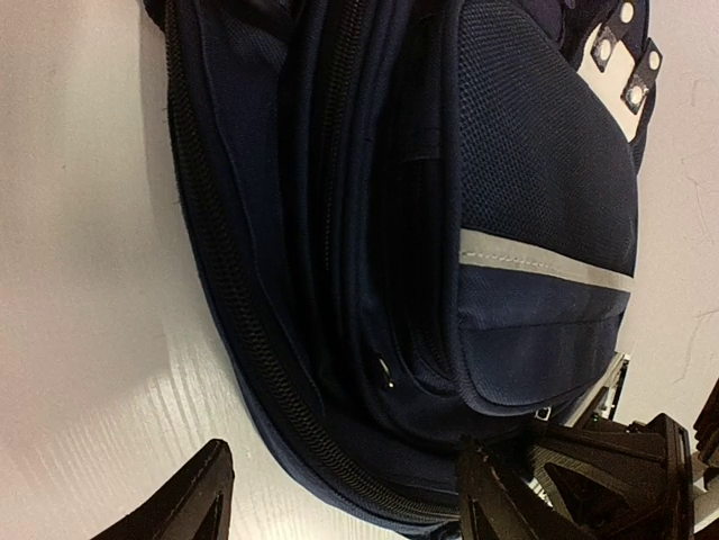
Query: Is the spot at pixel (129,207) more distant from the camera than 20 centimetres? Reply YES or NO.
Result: NO
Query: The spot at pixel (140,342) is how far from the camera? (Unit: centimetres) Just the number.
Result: 10.7
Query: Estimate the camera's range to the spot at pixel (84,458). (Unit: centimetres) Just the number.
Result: 9.6
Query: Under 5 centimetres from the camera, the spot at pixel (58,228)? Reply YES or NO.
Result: NO
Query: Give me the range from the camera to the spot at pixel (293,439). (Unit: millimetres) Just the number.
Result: 98
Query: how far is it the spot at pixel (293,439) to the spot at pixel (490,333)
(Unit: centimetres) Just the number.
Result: 6.5
